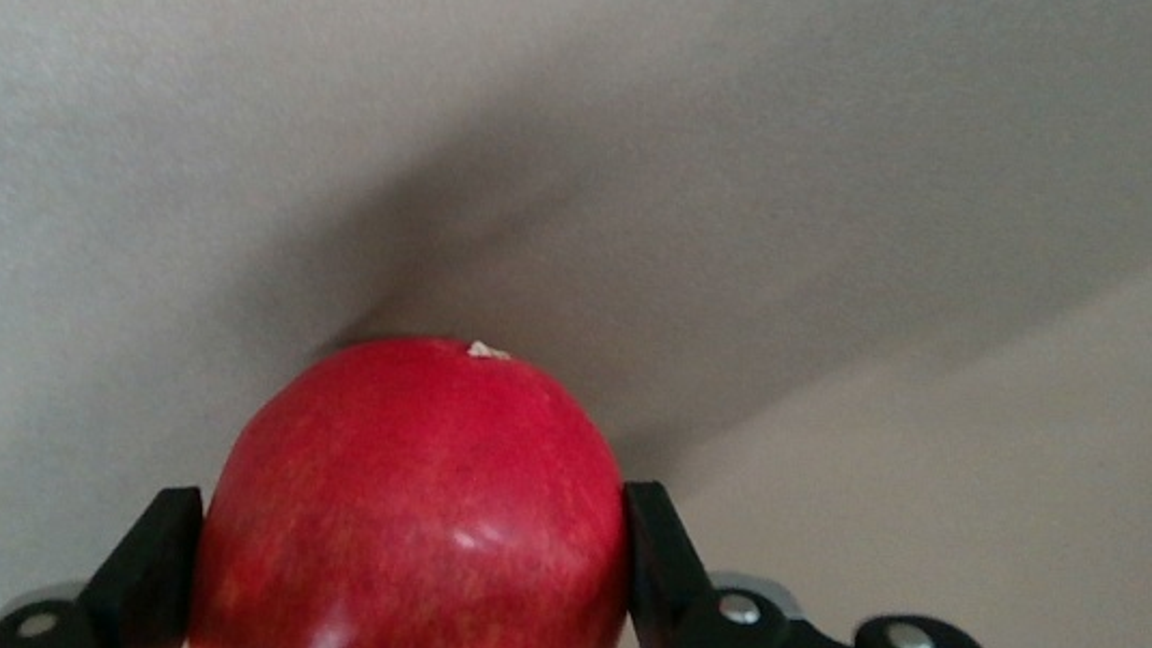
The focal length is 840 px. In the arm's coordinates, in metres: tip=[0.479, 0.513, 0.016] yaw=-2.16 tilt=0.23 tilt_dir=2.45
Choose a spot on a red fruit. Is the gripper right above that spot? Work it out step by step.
Red fruit: at (412, 545)
Spot straight below the gripper: (418, 461)
Offset right in the image ≈ 0.003 m
Offset up in the image ≈ 0.028 m, after correcting for the viewing angle (in raw pixels, the point is below the landing spot)
Image right, in the arm's axes = (cos(yaw), sin(yaw)) = (cos(-2.16), sin(-2.16)) = (-0.556, -0.831)
Image up, in the arm's axes = (-sin(yaw), cos(yaw)) = (0.831, -0.556)
Move = offset right × image right + offset up × image up = 0.003 × (-0.556, -0.831) + 0.028 × (0.831, -0.556) = (0.022, -0.018) m
Target = tip + move = (0.479, 0.513) + (0.022, -0.018) = (0.501, 0.495) m
Length of the move = √(0.022² + (-0.018)²) = 0.028 m
Lined up (within 0.02 m)? 0.028 ≥ 0.02, so no
